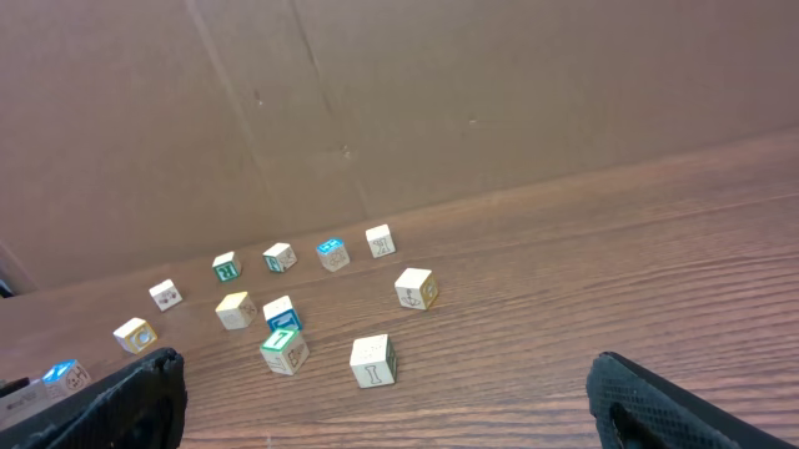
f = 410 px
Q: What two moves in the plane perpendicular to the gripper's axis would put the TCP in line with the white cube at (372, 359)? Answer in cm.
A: The sideways and vertical offset from the gripper's axis to the white cube at (372, 359) is 2.0 cm to the left and 16.4 cm down.
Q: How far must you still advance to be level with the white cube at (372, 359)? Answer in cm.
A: Something like 17.9 cm.
